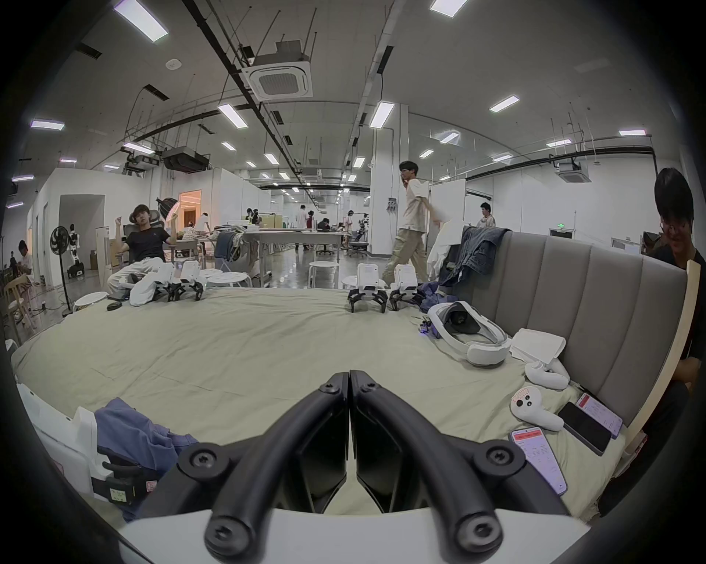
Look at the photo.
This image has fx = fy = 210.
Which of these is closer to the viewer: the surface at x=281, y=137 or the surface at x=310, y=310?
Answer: The surface at x=310, y=310.
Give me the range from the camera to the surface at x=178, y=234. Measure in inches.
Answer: 83.2 in.
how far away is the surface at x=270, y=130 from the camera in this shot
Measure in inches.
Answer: 174.5 in.
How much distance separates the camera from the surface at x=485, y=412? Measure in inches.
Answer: 11.7 in.
